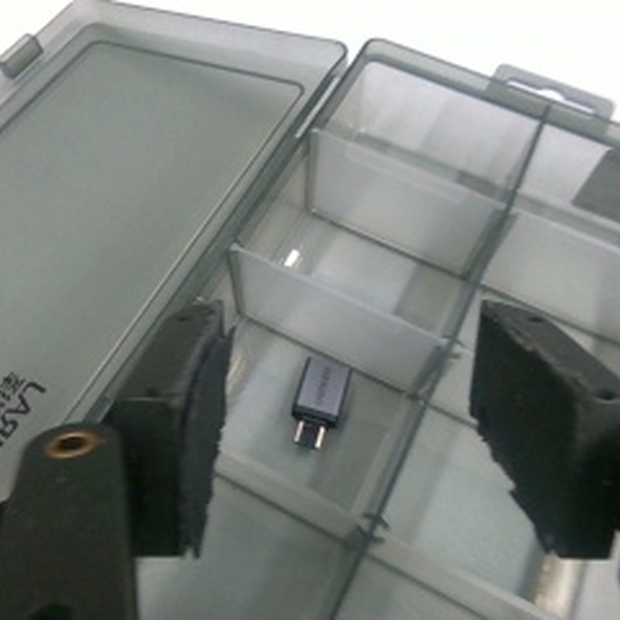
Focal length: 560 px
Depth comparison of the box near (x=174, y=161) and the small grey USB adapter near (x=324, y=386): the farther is the box.
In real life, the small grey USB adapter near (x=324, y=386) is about 1.1 inches long.
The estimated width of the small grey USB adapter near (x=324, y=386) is 0.6 inches.
